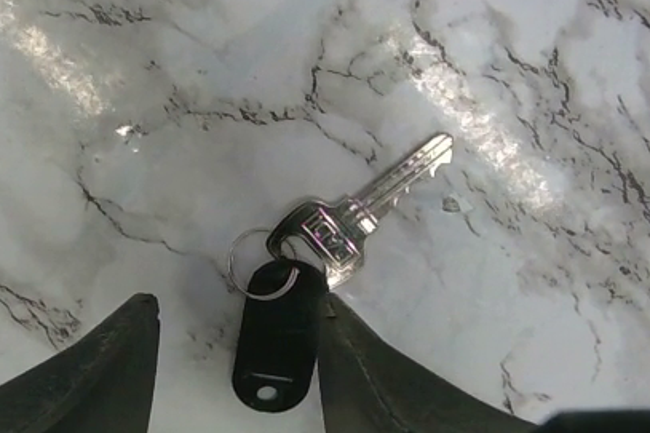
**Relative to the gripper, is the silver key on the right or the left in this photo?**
right

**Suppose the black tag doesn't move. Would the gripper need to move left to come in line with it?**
Nope

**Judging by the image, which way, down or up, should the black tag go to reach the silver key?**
up

